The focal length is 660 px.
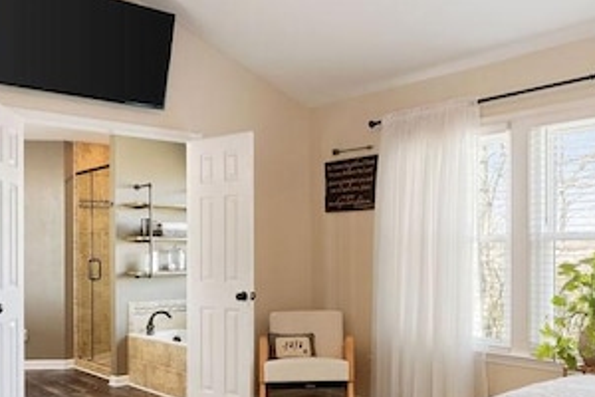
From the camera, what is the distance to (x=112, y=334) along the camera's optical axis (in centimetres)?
656

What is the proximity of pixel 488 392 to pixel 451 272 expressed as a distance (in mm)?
821

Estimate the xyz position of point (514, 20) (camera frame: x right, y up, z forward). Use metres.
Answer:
(1.27, 1.02, 3.84)

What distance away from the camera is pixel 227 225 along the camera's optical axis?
481 cm

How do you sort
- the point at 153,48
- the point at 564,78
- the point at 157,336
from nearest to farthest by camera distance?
the point at 564,78 < the point at 153,48 < the point at 157,336

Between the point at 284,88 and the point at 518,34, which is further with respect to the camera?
the point at 284,88

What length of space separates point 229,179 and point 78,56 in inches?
48.4

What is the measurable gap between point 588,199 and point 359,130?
1.92 m

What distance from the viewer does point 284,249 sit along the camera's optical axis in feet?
17.7

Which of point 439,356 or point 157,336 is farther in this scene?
point 157,336

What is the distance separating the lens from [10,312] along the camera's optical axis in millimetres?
3932

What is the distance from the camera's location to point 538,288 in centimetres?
400

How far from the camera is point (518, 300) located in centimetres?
405

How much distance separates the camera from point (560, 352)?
136 inches

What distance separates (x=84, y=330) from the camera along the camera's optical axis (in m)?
7.14

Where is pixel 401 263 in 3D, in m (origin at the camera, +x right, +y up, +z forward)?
(0.74, -0.46, 4.57)

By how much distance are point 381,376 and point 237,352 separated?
105 cm

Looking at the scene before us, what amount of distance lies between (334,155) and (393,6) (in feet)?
5.20

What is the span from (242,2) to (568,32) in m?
2.05

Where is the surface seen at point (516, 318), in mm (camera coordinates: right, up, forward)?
(1408, -768, 4058)

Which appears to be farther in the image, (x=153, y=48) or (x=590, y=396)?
(x=153, y=48)

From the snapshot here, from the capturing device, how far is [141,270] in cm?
684

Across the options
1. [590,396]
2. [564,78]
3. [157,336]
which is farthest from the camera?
[157,336]
